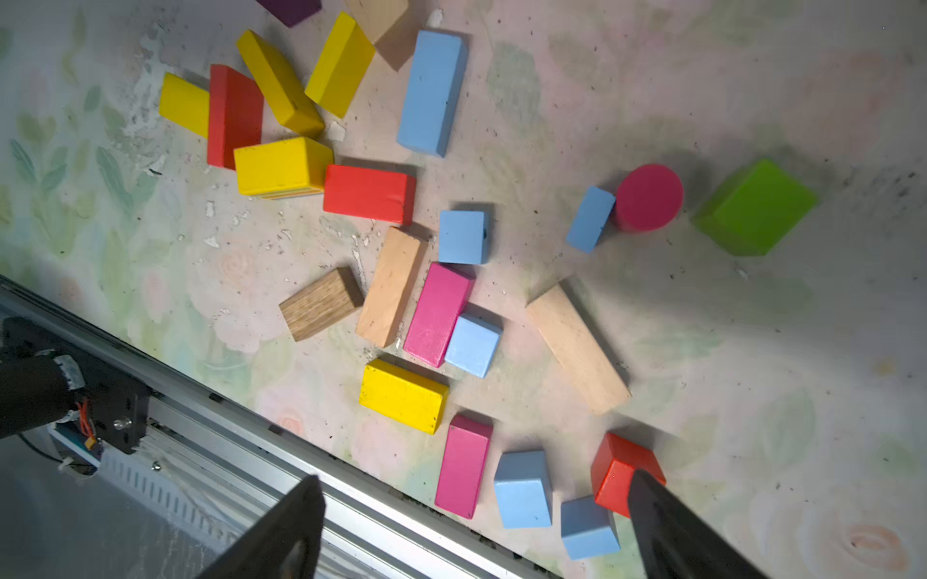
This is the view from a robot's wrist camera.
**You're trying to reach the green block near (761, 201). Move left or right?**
Easy: right.

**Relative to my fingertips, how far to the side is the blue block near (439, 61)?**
About 1.9 cm left.

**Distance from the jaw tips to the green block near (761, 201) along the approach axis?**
9.0 cm forward.

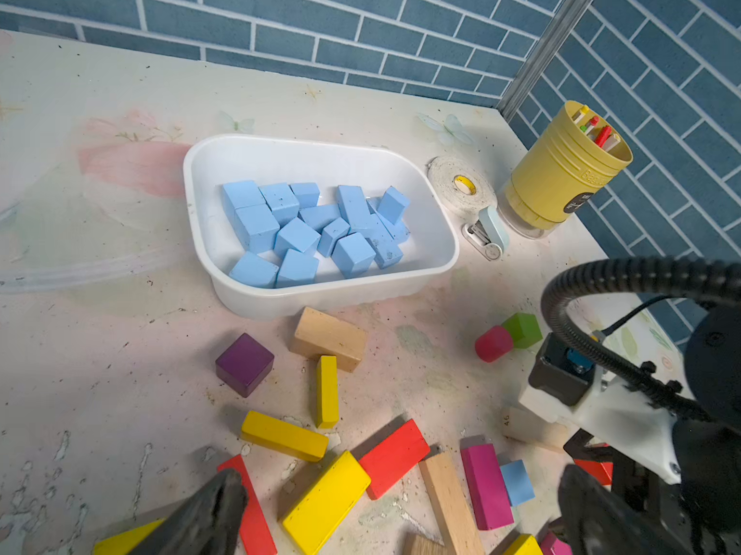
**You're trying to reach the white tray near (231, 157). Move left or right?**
Easy: left.

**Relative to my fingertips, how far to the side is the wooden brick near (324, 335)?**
About 6.3 cm left.

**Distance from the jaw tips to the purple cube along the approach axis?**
12.5 cm forward.

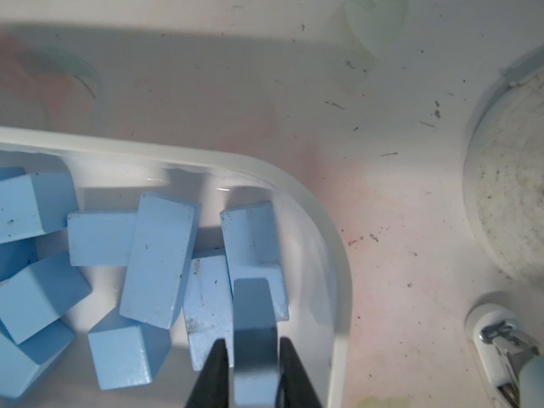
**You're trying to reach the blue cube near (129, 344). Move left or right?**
Easy: left.

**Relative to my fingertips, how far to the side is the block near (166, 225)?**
About 4.1 cm left.

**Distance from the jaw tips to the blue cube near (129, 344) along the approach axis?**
3.7 cm forward.

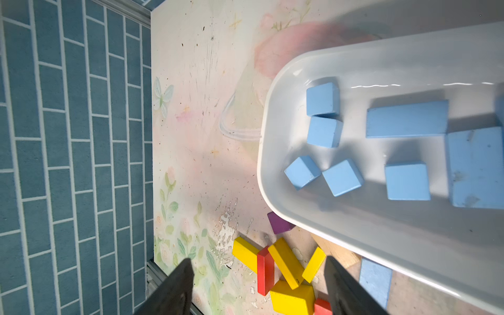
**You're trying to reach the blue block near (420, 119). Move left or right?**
Easy: right.

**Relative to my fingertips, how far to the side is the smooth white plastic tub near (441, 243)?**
About 18.1 cm right.

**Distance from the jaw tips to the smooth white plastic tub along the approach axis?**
6.0 cm forward.

